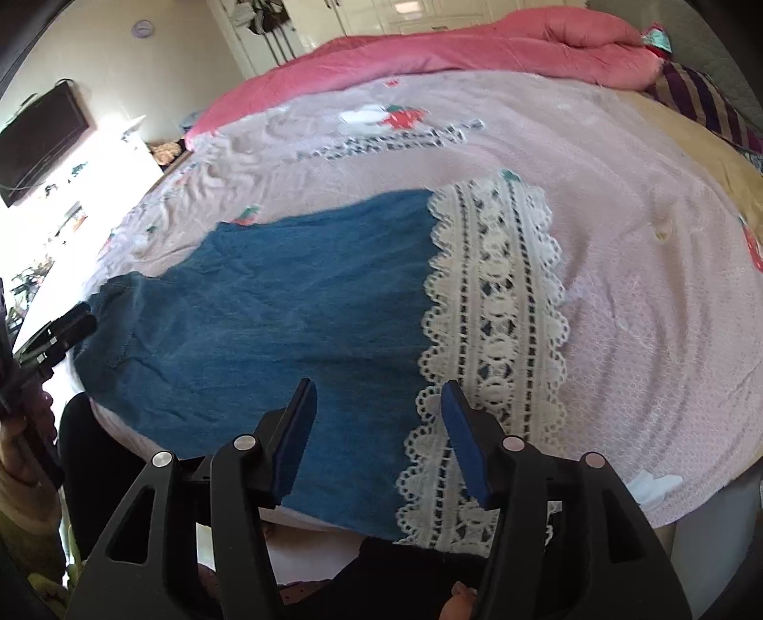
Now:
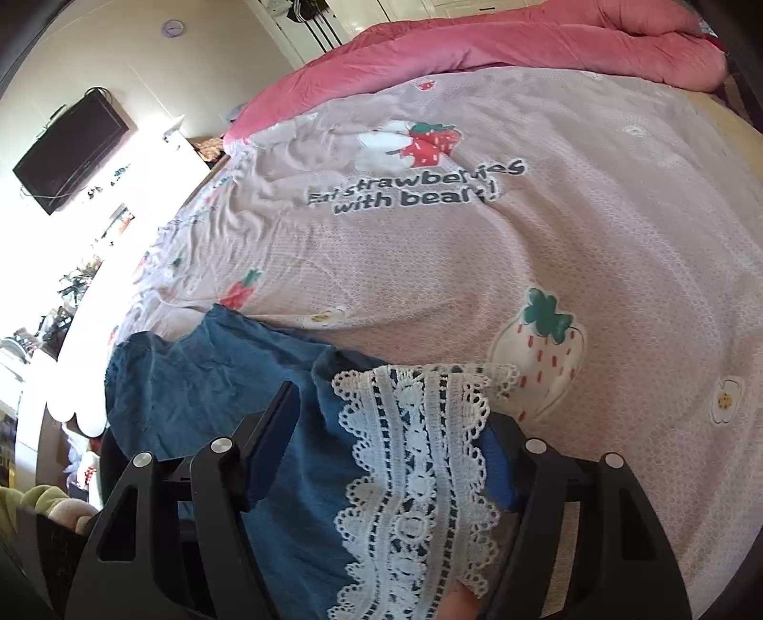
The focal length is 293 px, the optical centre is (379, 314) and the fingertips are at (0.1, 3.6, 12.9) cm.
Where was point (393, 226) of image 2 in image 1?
[385, 160]
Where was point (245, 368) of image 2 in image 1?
[264, 252]
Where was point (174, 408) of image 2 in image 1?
[169, 316]
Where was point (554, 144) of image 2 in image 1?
[503, 113]
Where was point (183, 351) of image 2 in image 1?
[179, 268]
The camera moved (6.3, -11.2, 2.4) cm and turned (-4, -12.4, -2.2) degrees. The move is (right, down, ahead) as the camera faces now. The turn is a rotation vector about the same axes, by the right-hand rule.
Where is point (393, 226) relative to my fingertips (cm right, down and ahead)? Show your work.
Match in image 1: (385, 160)
Lens distortion: too large to triangulate
Estimated depth ≈ 24.7 cm
Right of the camera ≈ 1.2 cm
Down from the camera ≈ -7.6 cm
From the fingertips = (right, down, depth) − fingertips = (1.2, -7.6, 24.7) − (0.1, 3.6, 12.9) = (1.1, -11.2, 11.8) cm
Between the fingers? no
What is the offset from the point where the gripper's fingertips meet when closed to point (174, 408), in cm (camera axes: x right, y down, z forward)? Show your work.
Match in image 1: (169, 316)
Lens distortion: too large to triangulate
Estimated depth ≈ 23.1 cm
Right of the camera ≈ -20.6 cm
Down from the camera ≈ 9.5 cm
From the fingertips = (right, down, depth) − fingertips = (-20.6, 9.5, 23.1) − (0.1, 3.6, 12.9) = (-20.7, 5.9, 10.2) cm
Between the fingers? no
